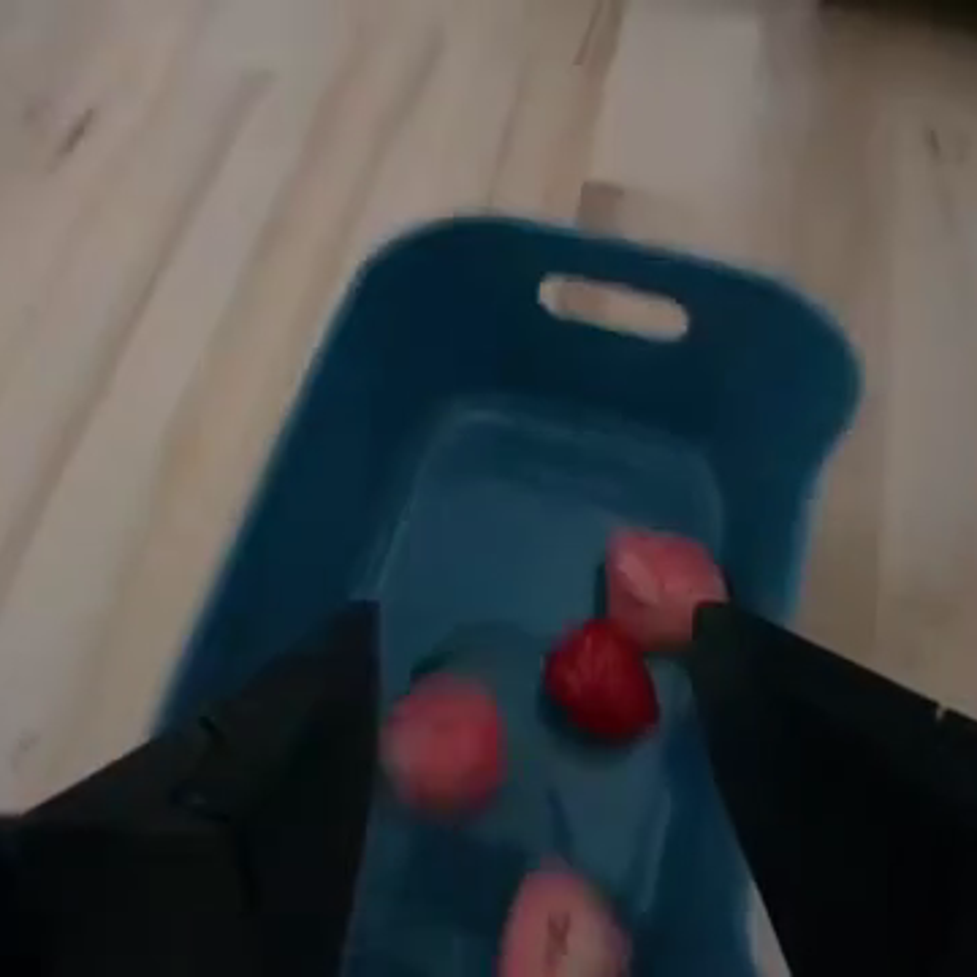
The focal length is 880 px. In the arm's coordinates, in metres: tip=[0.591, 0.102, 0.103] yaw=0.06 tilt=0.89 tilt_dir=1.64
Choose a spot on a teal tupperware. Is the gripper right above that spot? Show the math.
Teal tupperware: at (506, 516)
Spot straight below the gripper: (515, 806)
Gap right in the picture ~ 0.000 m
Gap up in the picture ~ 0.068 m
Picture right, in the arm's axes = (cos(yaw), sin(yaw)) = (cos(0.06), sin(0.06)) = (0.998, 0.060)
Picture up, in the arm's axes = (-sin(yaw), cos(yaw)) = (-0.060, 0.998)
Move = gap right * picture right + gap up * picture up = 0.000 * (0.998, 0.060) + 0.068 * (-0.060, 0.998) = (-0.004, 0.068) m
New position = tip + move = (0.591, 0.102) + (-0.004, 0.068) = (0.587, 0.170) m
Length of the move = sqrt((-0.004)**2 + 0.068**2) = 0.068 m
Lined up (within 0.02 m)? 0.068 >= 0.02, so no
